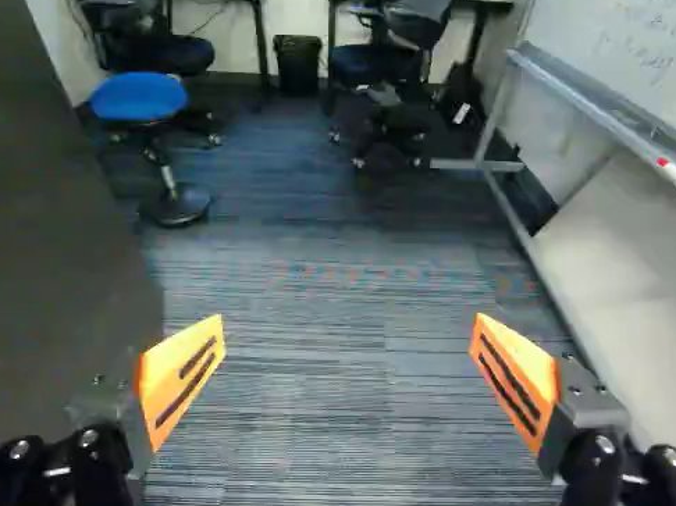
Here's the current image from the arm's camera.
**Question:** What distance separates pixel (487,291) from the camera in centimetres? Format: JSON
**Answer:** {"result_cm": 132.2}

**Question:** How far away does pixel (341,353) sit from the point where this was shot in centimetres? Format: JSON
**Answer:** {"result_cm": 110.4}

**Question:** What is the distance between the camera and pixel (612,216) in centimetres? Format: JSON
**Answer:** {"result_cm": 110.8}

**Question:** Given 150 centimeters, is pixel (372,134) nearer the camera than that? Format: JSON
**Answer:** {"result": false}

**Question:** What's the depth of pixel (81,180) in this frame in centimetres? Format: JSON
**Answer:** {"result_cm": 74.8}

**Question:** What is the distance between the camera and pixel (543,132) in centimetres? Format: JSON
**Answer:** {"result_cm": 174.8}

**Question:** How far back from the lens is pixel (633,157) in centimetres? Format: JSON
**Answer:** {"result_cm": 104.9}

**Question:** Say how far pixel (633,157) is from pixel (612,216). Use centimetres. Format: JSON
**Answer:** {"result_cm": 19.4}

